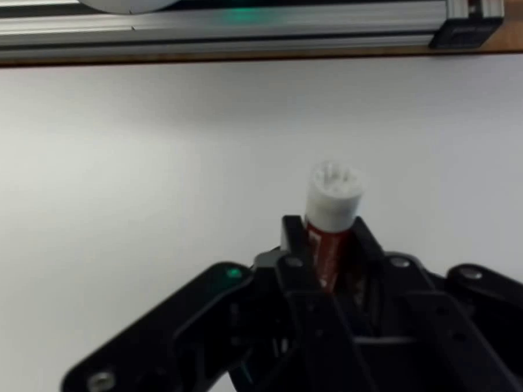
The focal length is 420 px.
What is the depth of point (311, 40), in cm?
31.4
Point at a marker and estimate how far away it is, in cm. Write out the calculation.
Location: (334, 185)
Edges: (305, 219), (349, 231)
Size in the image = √((349 - 305)² + (231 - 219)²) = 46 px
Physical size ≈ 1.6 cm
Distance from the camera = focal length · physical size / size in the image = 420 · 1.6 / 46 = 14.6 cm
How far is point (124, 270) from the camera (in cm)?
32.3
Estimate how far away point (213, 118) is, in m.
0.331
